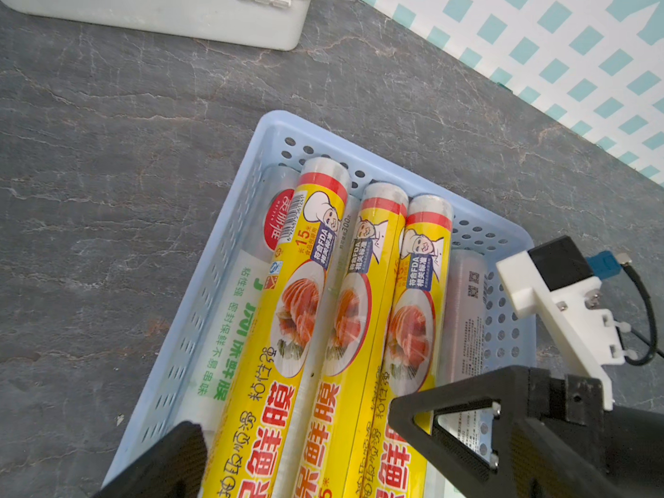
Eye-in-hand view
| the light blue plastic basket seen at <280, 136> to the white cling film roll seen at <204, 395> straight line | 17.5 centimeters |
